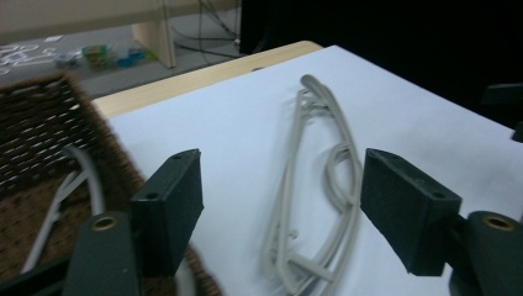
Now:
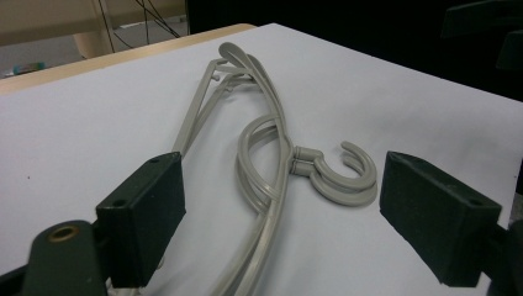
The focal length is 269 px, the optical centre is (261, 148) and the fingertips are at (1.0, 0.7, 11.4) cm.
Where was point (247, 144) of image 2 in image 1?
[332, 163]
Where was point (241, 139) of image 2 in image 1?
[329, 158]
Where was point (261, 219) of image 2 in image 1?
[344, 216]
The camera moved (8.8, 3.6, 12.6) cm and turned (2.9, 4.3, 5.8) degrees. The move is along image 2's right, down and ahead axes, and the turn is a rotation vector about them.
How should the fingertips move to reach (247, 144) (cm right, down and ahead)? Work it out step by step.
In image 1: (332, 163)
Lens distortion: small
Corrected for the turn = (332, 163) rotated by (-2.9, -4.3, -5.8) degrees = (313, 170)
Parallax in x = 313 - 247 = 66 px
Pixels from centre = 313 - 261 = 52 px
Depth = (focal length * move right - pixels from centre * move ahead) / parallax = (269 * 8.8 - 52 * 12.6) / 66 = (2367.2 - 655.2) / 66 = 1712 / 66 = 25.9 cm
Right of the camera = (x - centre x) * depth / focal length = (247 - 261) * 25.9 / 269 = -1.3 cm
Down from the camera = (y - centre y) * depth / focal length = (144 - 148) * 25.9 / 269 = -0.4 cm
From the fingertips = (right, down, depth) - fingertips = (-1.3, -0.4, 25.9) - (1.0, 0.7, 11.4) = (-2.3, -1.1, 14.5) cm
Between the fingers? no
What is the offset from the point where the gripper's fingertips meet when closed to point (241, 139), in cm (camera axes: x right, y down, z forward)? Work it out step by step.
In image 1: (329, 158)
Lens distortion: small
Corrected for the turn = (329, 158) rotated by (-2.9, -4.3, -5.8) degrees = (309, 166)
Parallax in x = 309 - 241 = 68 px
Pixels from centre = 309 - 261 = 48 px
Depth = (focal length * move right - pixels from centre * move ahead) / parallax = (269 * 8.8 - 48 * 12.6) / 68 = (2367.2 - 604.8) / 68 = 1762.4 / 68 = 25.9 cm
Right of the camera = (x - centre x) * depth / focal length = (241 - 261) * 25.9 / 269 = -1.9 cm
Down from the camera = (y - centre y) * depth / focal length = (139 - 148) * 25.9 / 269 = -0.9 cm
From the fingertips = (right, down, depth) - fingertips = (-1.9, -0.9, 25.9) - (1.0, 0.7, 11.4) = (-2.9, -1.6, 14.5) cm
Between the fingers? no
